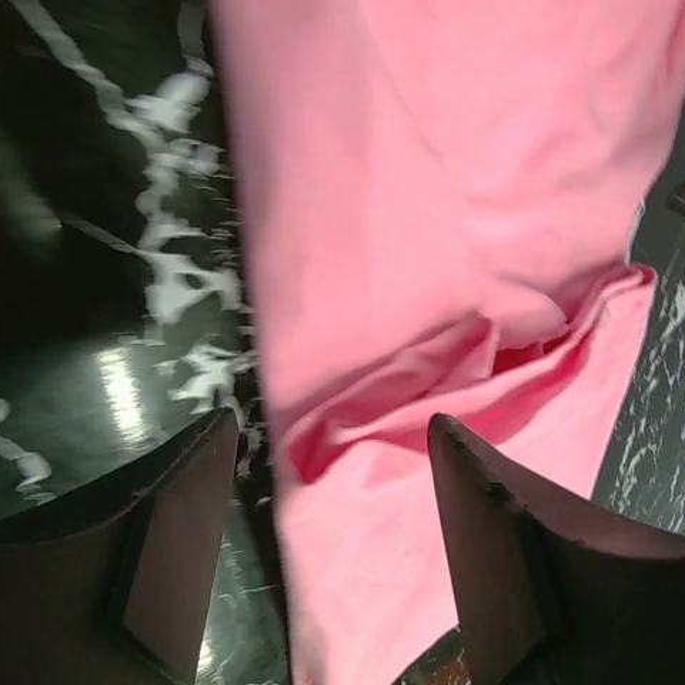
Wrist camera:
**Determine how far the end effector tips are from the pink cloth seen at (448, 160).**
Around 10.5 cm, I'd say.

